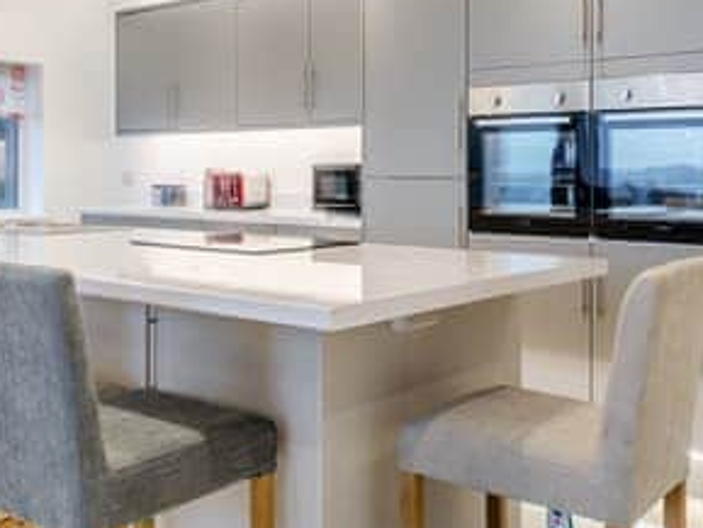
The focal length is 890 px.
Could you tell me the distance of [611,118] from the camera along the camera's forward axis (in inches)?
143

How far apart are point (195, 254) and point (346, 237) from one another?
238 centimetres

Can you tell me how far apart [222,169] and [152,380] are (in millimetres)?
3894

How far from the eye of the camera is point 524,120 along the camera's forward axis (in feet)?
12.7

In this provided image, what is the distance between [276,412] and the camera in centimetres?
204

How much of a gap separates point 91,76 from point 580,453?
5.42m

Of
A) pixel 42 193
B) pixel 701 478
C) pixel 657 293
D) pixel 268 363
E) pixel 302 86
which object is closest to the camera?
pixel 657 293

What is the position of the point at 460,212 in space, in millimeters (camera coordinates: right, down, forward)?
(504, -245, 4143)

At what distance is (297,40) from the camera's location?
5158 mm

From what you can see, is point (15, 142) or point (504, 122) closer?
point (504, 122)

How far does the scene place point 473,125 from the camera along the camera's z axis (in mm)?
4054

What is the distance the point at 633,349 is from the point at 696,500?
2158mm

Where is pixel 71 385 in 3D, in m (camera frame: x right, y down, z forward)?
(-0.50, 0.21, 1.60)

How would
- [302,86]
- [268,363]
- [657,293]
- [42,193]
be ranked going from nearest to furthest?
1. [657,293]
2. [268,363]
3. [302,86]
4. [42,193]

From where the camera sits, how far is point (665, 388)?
1.81 meters

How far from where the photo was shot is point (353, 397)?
6.62 feet

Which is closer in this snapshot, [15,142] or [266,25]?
[266,25]

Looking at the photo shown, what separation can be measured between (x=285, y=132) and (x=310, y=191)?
1.42 feet

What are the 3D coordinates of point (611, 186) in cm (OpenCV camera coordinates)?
(106, -33, 367)

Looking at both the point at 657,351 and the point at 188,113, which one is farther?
the point at 188,113

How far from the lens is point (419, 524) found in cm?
202

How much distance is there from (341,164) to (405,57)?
1183mm

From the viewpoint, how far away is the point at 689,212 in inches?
137
